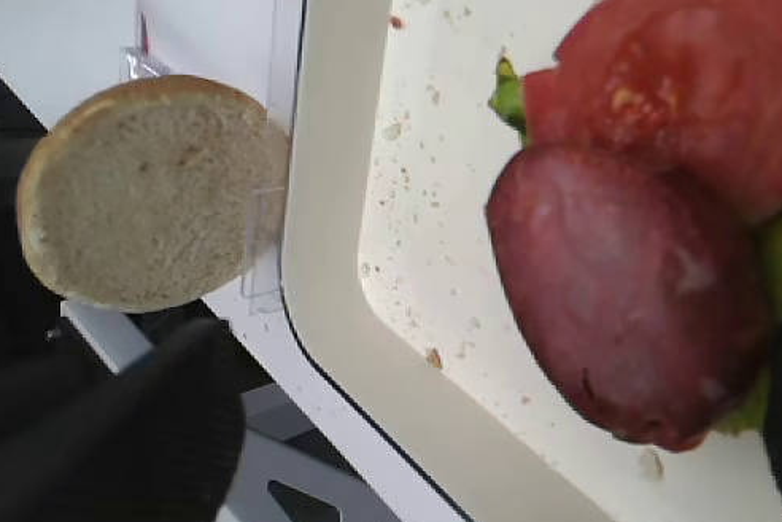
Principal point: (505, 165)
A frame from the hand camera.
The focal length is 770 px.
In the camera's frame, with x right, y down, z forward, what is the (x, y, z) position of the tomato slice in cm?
3.4, -1.5, 13.0
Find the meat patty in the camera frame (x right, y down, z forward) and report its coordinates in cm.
2.1, 2.2, 13.0
